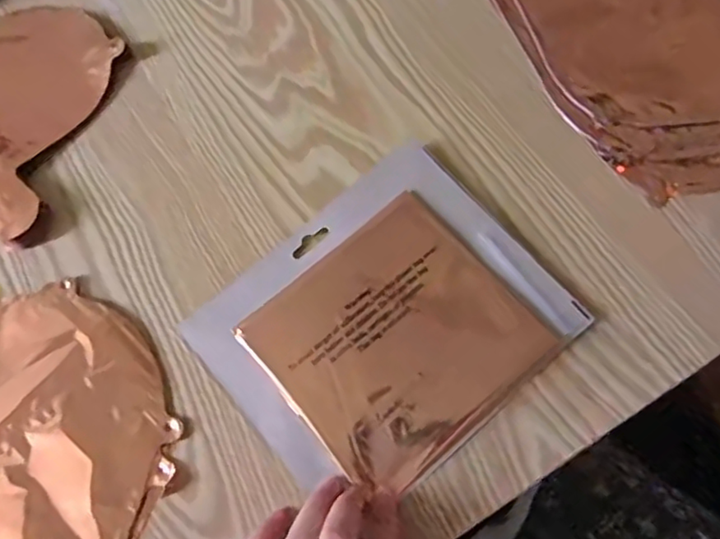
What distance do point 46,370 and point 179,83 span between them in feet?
0.701

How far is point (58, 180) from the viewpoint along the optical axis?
16.65 inches

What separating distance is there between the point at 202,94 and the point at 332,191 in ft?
0.398

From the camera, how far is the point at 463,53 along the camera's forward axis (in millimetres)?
454

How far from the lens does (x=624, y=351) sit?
380 millimetres

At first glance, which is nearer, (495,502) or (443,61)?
(495,502)

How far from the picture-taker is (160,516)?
0.349 metres

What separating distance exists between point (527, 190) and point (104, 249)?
0.913ft

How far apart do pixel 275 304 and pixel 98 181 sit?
0.500 ft

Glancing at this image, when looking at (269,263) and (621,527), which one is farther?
(621,527)

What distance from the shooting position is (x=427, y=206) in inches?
15.85

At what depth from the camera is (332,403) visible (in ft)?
1.199

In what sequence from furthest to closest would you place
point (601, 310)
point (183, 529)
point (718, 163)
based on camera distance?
point (718, 163)
point (601, 310)
point (183, 529)

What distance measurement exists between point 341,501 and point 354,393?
61 mm

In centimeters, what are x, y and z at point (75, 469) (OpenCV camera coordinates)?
(-16.1, 11.4, 35.8)

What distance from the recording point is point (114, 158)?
16.88 inches

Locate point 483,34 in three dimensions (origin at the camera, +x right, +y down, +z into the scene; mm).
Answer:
(90, -172, 460)

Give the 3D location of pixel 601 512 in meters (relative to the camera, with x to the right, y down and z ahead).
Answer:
(0.185, 0.186, 0.485)

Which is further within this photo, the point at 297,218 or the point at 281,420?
the point at 297,218

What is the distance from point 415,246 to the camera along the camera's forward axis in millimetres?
391

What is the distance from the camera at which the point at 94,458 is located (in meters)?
0.360

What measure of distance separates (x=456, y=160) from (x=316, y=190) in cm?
9.6

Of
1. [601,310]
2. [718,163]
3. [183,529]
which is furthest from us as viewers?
[718,163]
